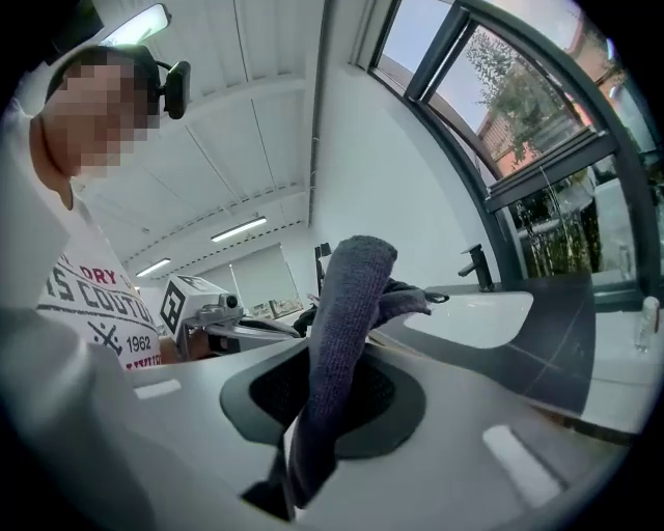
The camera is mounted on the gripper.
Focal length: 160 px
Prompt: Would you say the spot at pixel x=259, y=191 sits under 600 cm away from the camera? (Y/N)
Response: Y

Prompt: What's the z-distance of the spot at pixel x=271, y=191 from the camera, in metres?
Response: The range from the camera to the spot at pixel x=271, y=191 is 2.761 m.

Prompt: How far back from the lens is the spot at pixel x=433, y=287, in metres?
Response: The distance between the lens and the spot at pixel x=433, y=287 is 0.874 m.

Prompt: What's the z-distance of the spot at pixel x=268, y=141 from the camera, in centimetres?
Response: Along the camera's viewing axis, the spot at pixel x=268, y=141 is 169.6 cm out.

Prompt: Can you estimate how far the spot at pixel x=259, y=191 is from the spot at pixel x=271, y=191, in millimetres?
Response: In the real scene, the spot at pixel x=271, y=191 and the spot at pixel x=259, y=191 are separated by 228 mm, point to point.

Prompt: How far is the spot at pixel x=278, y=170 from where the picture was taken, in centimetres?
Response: From the lens, the spot at pixel x=278, y=170 is about 231.1 cm away.

